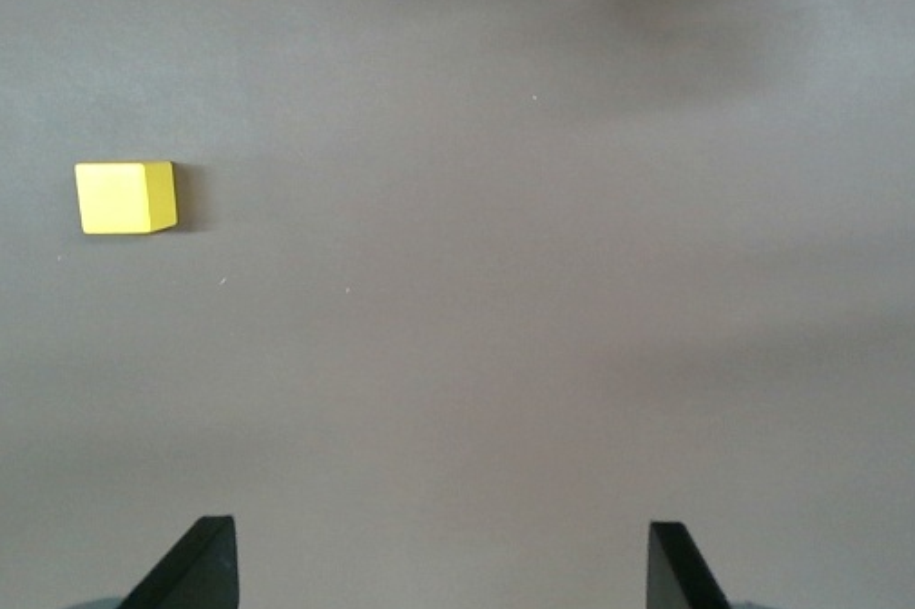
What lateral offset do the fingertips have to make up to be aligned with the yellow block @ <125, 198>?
Left by 0.250 meters
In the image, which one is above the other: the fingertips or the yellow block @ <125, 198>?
The yellow block @ <125, 198>
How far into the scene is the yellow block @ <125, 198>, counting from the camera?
About 0.497 meters
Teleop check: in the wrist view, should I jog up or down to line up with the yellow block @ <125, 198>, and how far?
Up by 0.081 meters
